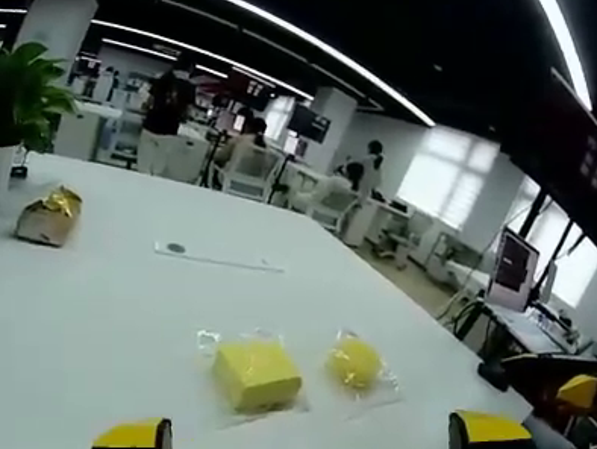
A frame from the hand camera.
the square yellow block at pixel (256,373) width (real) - 9.4cm
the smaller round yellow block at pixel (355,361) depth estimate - 45.1cm
